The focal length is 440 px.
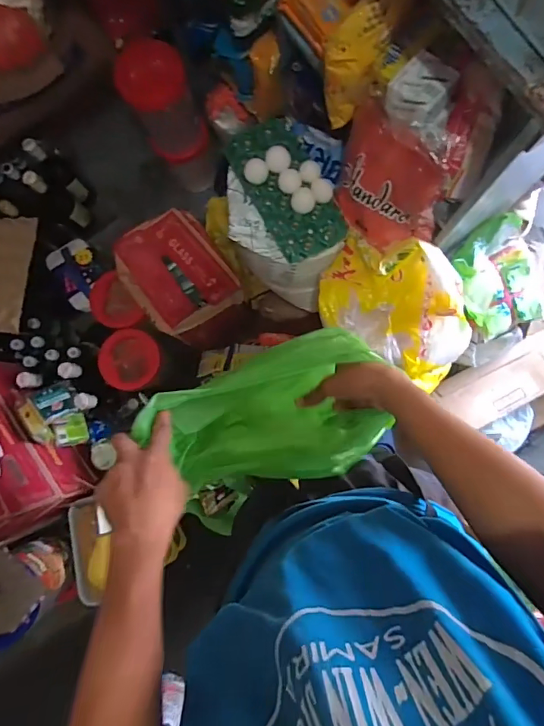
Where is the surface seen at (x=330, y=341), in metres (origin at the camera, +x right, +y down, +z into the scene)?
(0.077, -0.029, 0.569)

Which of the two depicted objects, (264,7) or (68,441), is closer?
(264,7)

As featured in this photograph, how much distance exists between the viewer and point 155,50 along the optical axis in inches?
39.30

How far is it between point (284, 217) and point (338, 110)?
0.220m

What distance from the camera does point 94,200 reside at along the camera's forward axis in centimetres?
141.8

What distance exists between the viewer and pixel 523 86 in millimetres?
467

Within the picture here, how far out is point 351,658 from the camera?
281mm

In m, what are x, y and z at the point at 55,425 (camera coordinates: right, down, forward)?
(-0.542, 0.154, 1.129)

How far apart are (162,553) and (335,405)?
0.261 meters

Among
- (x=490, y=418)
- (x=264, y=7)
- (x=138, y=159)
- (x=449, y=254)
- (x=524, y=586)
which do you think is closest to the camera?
(x=524, y=586)

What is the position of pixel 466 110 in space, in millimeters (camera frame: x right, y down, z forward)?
(316, -411, 675)

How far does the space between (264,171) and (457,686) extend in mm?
815

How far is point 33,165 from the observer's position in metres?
1.252

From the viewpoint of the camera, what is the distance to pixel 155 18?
1049mm

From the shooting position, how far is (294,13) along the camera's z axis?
31.43 inches

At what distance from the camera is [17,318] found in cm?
107.8

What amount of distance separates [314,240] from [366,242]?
0.354 feet

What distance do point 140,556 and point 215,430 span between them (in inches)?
9.24

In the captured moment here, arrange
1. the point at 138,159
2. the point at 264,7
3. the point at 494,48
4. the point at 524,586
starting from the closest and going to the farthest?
the point at 524,586
the point at 494,48
the point at 264,7
the point at 138,159

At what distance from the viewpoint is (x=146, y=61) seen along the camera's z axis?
100.1 centimetres

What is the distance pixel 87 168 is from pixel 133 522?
133.4cm

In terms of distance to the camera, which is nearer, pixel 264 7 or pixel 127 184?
pixel 264 7

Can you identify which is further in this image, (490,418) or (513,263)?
(490,418)
